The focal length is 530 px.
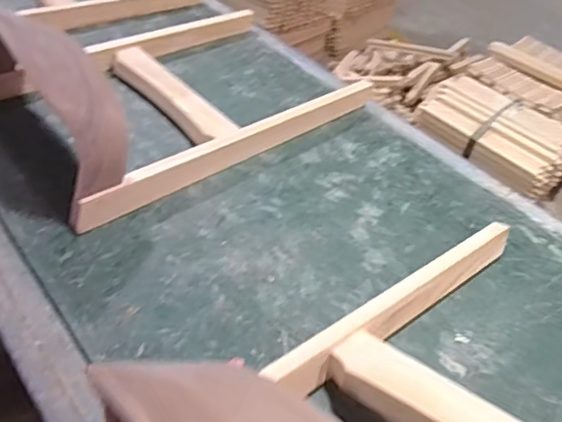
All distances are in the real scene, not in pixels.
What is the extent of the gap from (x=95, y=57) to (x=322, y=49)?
144.5 centimetres

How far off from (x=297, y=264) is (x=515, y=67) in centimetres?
136.5

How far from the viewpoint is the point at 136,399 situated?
38.9 cm

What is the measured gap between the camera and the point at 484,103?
161.2 centimetres

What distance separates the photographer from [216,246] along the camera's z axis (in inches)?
36.39

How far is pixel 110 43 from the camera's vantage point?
4.236 feet

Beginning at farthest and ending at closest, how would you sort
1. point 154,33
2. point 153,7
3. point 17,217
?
point 153,7
point 154,33
point 17,217

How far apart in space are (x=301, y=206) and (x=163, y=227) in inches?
10.01

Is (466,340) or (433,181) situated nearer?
(466,340)

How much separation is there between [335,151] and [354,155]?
40 millimetres

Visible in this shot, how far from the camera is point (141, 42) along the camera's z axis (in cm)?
138.2

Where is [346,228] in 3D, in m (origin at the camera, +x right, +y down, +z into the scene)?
(0.120, 0.032, 0.969)

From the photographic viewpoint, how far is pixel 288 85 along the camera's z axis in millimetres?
1316

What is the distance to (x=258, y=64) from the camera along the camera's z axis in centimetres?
139.7

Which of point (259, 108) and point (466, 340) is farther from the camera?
point (259, 108)

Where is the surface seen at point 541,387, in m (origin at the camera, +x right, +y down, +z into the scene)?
(0.379, 0.256, 0.761)

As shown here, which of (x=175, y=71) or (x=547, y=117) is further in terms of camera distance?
(x=547, y=117)

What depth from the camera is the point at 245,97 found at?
1275mm

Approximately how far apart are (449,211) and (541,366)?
1.116 feet

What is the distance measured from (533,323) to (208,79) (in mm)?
901

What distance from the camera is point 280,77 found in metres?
1.353

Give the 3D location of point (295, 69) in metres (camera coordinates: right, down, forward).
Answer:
(0.038, -0.367, 1.393)

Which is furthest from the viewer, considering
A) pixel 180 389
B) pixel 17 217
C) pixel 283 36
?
pixel 283 36
